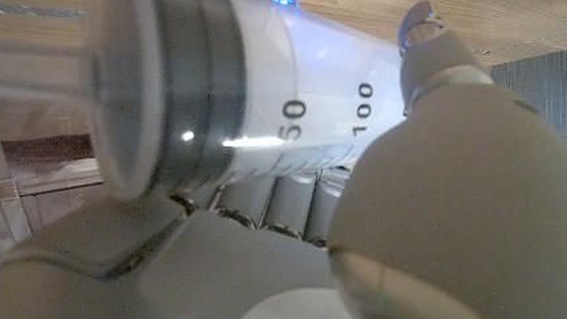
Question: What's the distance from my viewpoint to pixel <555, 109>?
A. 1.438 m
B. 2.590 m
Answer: A

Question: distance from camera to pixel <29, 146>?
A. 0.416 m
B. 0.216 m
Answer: A

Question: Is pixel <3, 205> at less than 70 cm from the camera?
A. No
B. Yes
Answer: B

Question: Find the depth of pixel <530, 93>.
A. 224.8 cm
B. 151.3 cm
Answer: B

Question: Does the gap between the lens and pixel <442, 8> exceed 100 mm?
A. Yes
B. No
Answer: A

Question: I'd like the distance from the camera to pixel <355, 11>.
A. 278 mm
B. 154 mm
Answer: A

